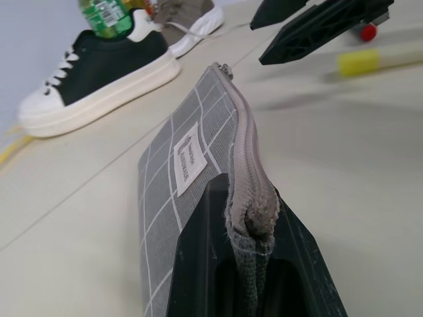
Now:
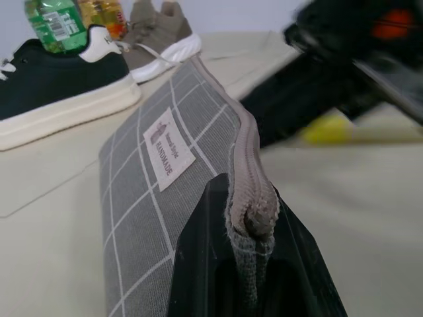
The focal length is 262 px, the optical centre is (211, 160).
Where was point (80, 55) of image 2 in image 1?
[128, 36]
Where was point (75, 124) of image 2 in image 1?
[129, 100]
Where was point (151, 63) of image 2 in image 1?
[182, 39]
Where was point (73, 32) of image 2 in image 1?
[119, 17]
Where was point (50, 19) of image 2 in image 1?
[102, 8]
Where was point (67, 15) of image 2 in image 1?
[113, 2]
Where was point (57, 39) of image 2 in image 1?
[108, 25]
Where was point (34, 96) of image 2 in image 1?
[94, 79]
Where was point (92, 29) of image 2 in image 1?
[134, 12]
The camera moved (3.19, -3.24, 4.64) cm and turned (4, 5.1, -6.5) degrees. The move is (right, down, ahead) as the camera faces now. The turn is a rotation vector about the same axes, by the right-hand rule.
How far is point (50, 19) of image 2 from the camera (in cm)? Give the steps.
Match in image 1: (102, 8)
Lens distortion: small
Corrected for the turn = (102, 8) rotated by (-4, -5.1, 6.5) degrees = (96, 14)
Disparity in x = 96 − 50 = 46 px
Pixels from centre = 96 − 211 = -115 px
Depth = (focal length × move right − pixels from centre × move ahead) / disparity = (262 × 3.19 − (-115) × 4.64) / 46 = (835.78 − (-533.6)) / 46 = 1369.38 / 46 = 29.8 cm
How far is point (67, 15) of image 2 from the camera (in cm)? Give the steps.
Match in image 1: (113, 2)
Lens distortion: small
Corrected for the turn = (113, 2) rotated by (-4, -5.1, 6.5) degrees = (108, 10)
Disparity in x = 108 − 67 = 41 px
Pixels from centre = 108 − 211 = -103 px
Depth = (focal length × move right − pixels from centre × move ahead) / disparity = (262 × 3.19 − (-103) × 4.64) / 41 = (835.78 − (-477.92)) / 41 = 1313.7 / 41 = 32.0 cm
